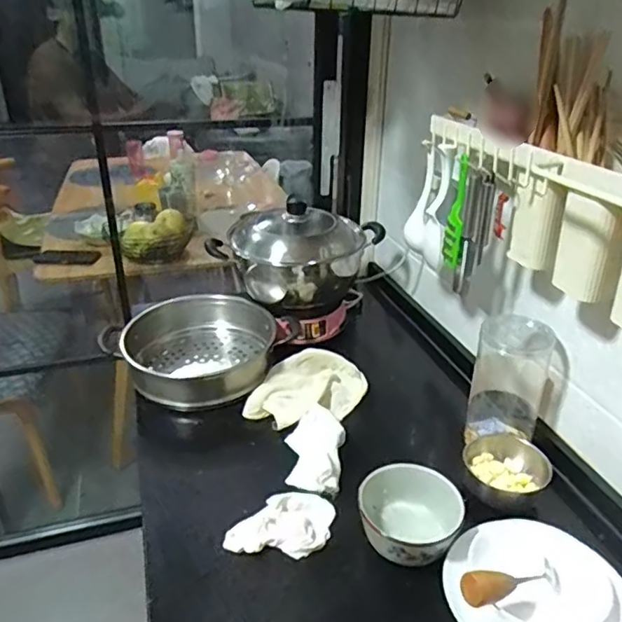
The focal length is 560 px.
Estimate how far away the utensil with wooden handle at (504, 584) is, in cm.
59.2
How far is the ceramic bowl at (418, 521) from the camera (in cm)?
67.8
